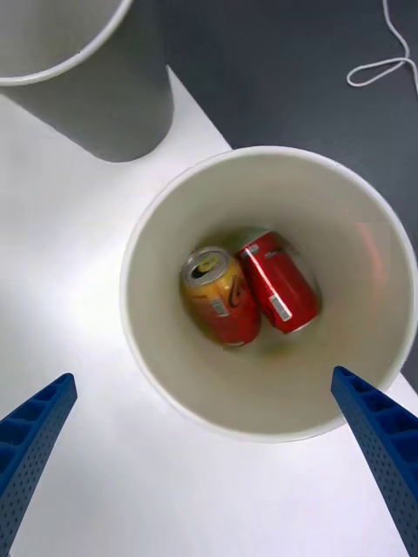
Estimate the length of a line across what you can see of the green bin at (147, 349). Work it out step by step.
True size ≈ 21.0 cm
Edges: (269, 147), (269, 441)
Apparent size = 441 − 147 = 294 px
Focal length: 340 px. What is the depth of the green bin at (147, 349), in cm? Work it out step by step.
Depth = focal length × true size / apparent size = 340 × 21.0 / 294 = 24.3 cm
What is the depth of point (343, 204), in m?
0.271
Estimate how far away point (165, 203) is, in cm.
26.1
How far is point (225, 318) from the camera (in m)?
0.374
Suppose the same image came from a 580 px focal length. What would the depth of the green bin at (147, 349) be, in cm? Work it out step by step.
Depth = focal length × true size / apparent size = 580 × 21.0 / 294 = 41.4 cm
